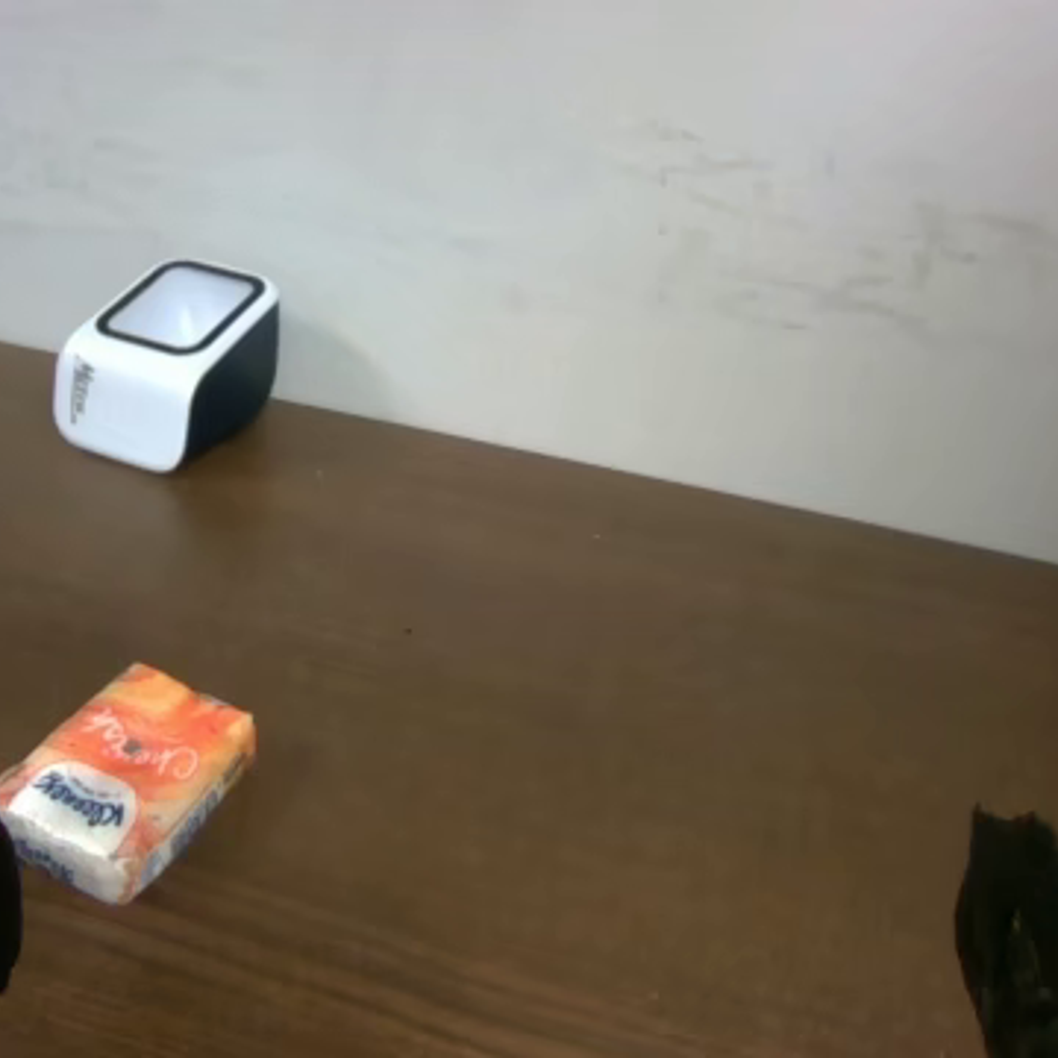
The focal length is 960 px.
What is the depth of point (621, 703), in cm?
41.3
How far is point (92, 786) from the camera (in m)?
0.295
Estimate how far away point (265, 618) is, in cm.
43.2
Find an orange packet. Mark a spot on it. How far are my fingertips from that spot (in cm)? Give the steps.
Where the fingertips would meet: at (459, 876), depth ≈ 9.5 cm
Orange packet: at (107, 797), depth ≈ 29.2 cm
Ahead = object depth - fingertip depth = 29.2 - 9.5 = 19.7 cm
Right of the fingertips ≈ -10.9 cm
Down from the fingertips ≈ 4.9 cm
Straight-line distance = sqrt(ahead^2 + right^2 + down^2) = sqrt(19.7^2 + (-10.9)^2 + 4.9^2) = 23.0 cm
